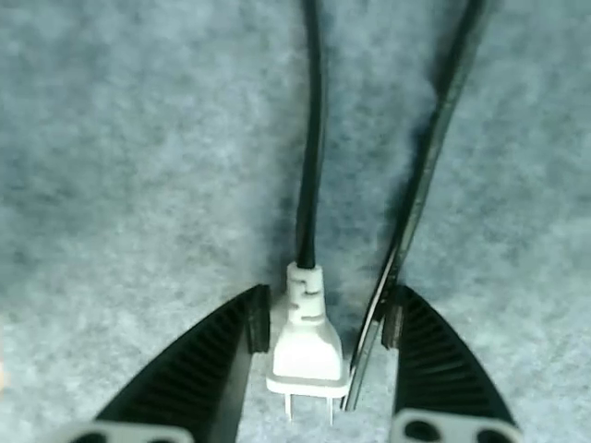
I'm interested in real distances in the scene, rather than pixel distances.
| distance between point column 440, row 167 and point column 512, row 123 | 0.02 m |
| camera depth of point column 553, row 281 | 0.13 m |
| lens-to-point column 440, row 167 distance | 0.12 m |
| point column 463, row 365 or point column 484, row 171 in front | Point column 463, row 365 |
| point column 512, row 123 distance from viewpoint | 0.11 m |
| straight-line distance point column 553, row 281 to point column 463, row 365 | 0.06 m |
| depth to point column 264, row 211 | 0.13 m |
